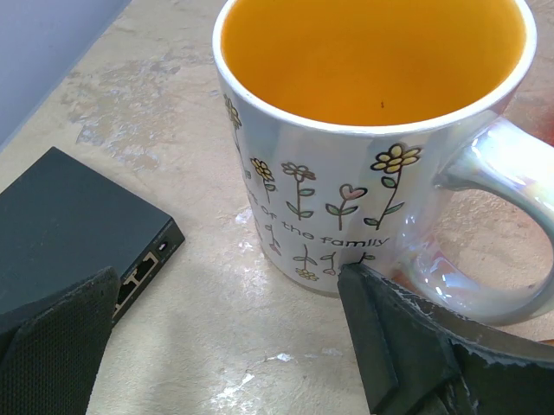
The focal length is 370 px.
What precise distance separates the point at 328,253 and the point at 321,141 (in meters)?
0.059

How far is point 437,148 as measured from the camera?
0.301 ft

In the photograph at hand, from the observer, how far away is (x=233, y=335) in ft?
0.583

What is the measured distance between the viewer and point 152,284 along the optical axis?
0.193 m

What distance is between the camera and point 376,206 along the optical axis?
10.8 centimetres

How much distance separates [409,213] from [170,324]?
0.128 metres

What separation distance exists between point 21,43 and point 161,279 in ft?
0.811

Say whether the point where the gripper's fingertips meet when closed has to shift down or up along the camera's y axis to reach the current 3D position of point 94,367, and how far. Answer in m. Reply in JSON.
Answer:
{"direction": "down", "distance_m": 0.026}

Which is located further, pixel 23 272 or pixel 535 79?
pixel 535 79

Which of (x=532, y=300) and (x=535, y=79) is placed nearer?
(x=532, y=300)

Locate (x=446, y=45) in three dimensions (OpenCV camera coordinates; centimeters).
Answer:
(5.6, -5.4, 12.6)

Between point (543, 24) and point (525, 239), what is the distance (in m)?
0.186

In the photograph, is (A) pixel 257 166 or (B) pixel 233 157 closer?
(A) pixel 257 166

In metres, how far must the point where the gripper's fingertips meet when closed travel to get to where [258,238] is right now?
0.057

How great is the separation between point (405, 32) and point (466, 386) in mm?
116

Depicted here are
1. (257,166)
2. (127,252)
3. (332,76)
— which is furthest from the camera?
(127,252)

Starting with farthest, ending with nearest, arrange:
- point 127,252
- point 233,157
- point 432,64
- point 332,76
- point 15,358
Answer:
point 233,157
point 127,252
point 332,76
point 432,64
point 15,358

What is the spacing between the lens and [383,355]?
10.9 cm

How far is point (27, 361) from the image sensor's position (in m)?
0.079

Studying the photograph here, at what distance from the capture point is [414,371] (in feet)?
0.300

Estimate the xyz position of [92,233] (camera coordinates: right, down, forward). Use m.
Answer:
(-0.094, 0.013, 0.182)

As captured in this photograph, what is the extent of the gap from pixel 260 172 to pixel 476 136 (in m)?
0.058

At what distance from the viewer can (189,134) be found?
0.249 m

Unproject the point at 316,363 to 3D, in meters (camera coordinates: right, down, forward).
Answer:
(0.018, 0.071, 0.169)

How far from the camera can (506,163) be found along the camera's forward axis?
3.75 inches

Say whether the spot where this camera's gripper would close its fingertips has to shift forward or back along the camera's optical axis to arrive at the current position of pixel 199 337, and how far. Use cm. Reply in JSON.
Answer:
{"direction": "forward", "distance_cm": 3.0}

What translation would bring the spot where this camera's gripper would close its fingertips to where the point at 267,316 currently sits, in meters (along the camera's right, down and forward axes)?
(0.012, 0.027, 0.034)
